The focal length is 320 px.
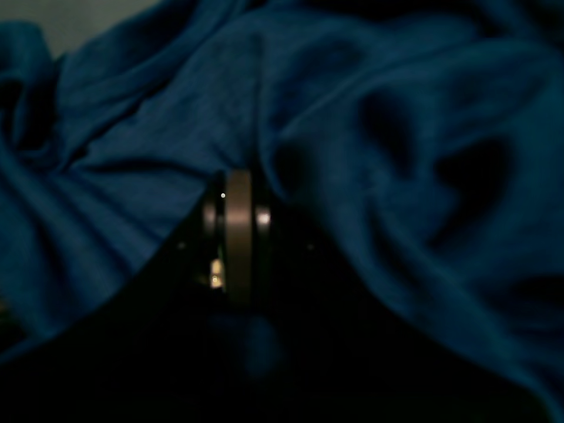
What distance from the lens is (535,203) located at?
0.092 meters

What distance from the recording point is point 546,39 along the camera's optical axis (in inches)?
3.67

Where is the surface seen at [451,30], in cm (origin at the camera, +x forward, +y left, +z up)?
(10.5, -5.2, 5.6)

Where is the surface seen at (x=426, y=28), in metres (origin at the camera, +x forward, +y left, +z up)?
(0.107, -0.045, 0.058)

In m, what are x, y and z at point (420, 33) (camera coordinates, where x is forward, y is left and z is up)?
(0.106, -0.043, 0.056)

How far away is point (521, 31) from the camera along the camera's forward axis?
0.319 feet

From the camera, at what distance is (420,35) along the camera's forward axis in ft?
0.347

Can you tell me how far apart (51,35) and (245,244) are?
18.4cm

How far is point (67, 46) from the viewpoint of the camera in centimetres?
16.4

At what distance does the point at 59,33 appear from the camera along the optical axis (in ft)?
0.554

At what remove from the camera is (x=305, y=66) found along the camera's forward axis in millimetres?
108

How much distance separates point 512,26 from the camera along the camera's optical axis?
3.89 inches

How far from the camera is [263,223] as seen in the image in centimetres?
9.2
